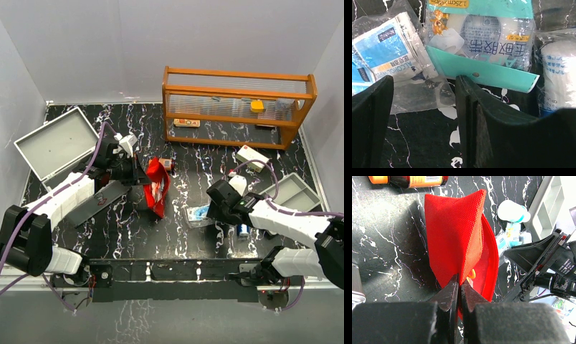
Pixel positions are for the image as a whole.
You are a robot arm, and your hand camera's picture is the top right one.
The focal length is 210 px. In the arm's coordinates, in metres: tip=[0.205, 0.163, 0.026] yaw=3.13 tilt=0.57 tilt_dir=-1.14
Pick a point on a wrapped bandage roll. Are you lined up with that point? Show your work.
Wrapped bandage roll: at (567, 69)
Where the gripper would land: (424, 79)
Error right in the picture ≈ 0.085 m
Error up in the picture ≈ 0.023 m
Picture right, in the arm's axes = (cos(yaw), sin(yaw)) = (cos(3.13), sin(3.13)) = (-1.000, 0.012)
Picture up, in the arm's axes = (-sin(yaw), cos(yaw)) = (-0.012, -1.000)
Move = error right × picture right + error up × picture up = 0.085 × (-1.000, 0.012) + 0.023 × (-0.012, -1.000) = (-0.085, -0.022) m
Target = tip + move = (0.205, 0.163) + (-0.085, -0.022) = (0.120, 0.141) m
Distance to move = √((-0.085)² + (-0.022)²) = 0.088 m
Lined up (within 0.02 m)? 0.088 ≥ 0.02, so no
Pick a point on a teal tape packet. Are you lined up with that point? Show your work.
Teal tape packet: at (482, 38)
Where the gripper would land: (424, 79)
Error right in the picture ≈ 0.039 m
Error up in the picture ≈ 0.033 m
Picture right, in the arm's axes = (cos(yaw), sin(yaw)) = (cos(3.13), sin(3.13)) = (-1.000, 0.012)
Picture up, in the arm's axes = (-sin(yaw), cos(yaw)) = (-0.012, -1.000)
Move = error right × picture right + error up × picture up = 0.039 × (-1.000, 0.012) + 0.033 × (-0.012, -1.000) = (-0.039, -0.033) m
Target = tip + move = (0.205, 0.163) + (-0.039, -0.033) = (0.166, 0.130) m
Distance to move = √((-0.039)² + (-0.033)²) = 0.051 m
Lined up (within 0.02 m)? 0.051 ≥ 0.02, so no
